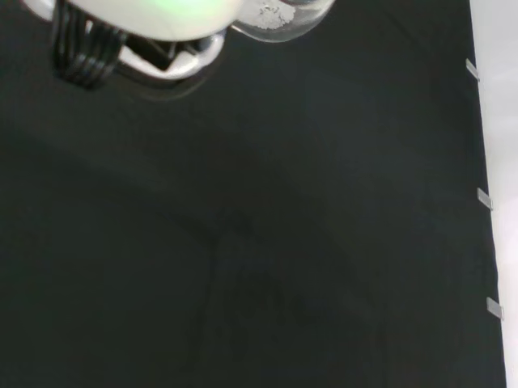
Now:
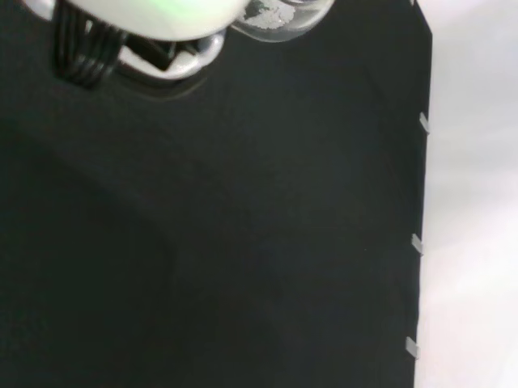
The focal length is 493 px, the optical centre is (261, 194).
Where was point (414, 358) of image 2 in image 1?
[499, 318]
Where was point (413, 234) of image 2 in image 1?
[478, 189]
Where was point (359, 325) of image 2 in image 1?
[431, 292]
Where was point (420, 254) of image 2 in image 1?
[489, 209]
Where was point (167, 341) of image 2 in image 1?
[224, 332]
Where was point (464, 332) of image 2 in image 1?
out of view
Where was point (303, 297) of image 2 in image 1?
[363, 271]
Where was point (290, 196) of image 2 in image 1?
[334, 170]
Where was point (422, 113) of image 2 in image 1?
[468, 60]
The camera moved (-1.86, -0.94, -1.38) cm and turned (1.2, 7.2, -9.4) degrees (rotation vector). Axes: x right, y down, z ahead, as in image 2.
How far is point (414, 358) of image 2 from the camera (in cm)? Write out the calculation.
In image 1: (499, 318)
Lens distortion: small
Without the rotation = (499, 318) rotated by (-1.2, -7.2, 9.4) degrees = (405, 354)
Disparity in x = 405 - 414 = -9 px, too small to triangulate
Estimated depth ≈ 71.8 cm
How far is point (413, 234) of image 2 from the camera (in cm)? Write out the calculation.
In image 1: (478, 189)
Lens distortion: small
Without the rotation = (478, 189) rotated by (-1.2, -7.2, 9.4) degrees = (405, 228)
Disparity in x = 405 - 413 = -8 px, too small to triangulate
Estimated depth ≈ 79.4 cm
